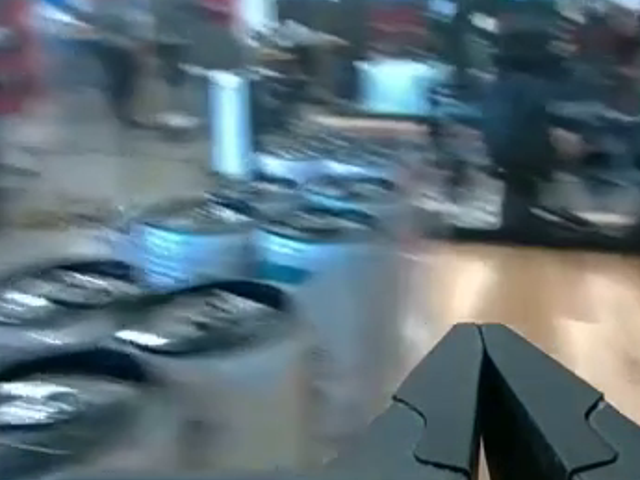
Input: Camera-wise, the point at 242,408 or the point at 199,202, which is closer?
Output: point at 242,408
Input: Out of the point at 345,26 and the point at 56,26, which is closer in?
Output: point at 345,26
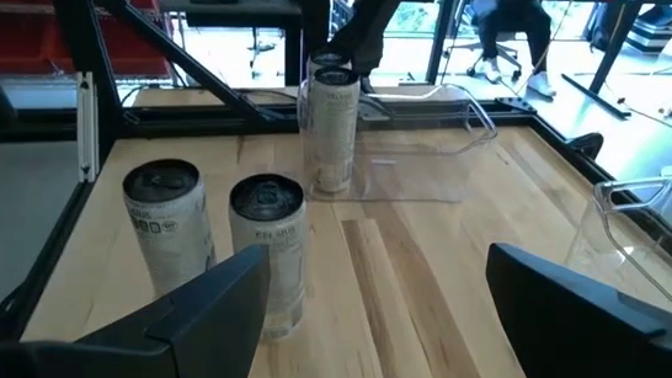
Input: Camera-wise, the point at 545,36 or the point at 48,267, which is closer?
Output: point at 48,267
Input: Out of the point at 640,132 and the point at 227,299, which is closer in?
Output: point at 227,299
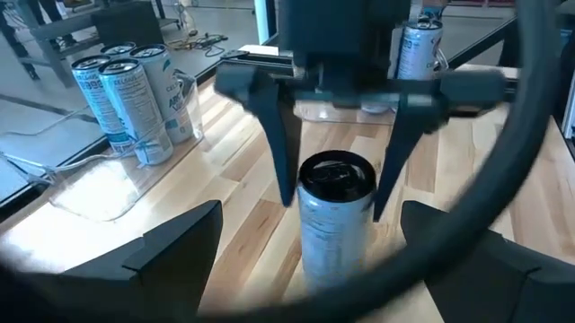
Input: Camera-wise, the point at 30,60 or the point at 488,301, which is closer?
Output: point at 488,301
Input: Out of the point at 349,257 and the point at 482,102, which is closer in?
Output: point at 482,102
